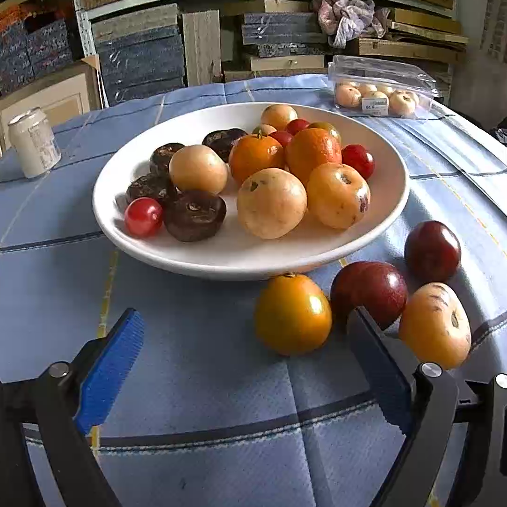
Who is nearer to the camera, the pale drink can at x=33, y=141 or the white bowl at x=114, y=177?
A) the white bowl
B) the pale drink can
A) the white bowl
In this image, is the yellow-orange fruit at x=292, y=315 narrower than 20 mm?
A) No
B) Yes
A) No
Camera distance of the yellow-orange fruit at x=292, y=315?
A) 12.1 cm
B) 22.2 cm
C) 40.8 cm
A) 12.1 cm
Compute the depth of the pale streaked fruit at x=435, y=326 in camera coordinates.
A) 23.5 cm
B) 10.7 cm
B) 10.7 cm
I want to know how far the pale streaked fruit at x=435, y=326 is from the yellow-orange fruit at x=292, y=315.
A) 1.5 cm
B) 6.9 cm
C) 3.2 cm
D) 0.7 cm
B) 6.9 cm
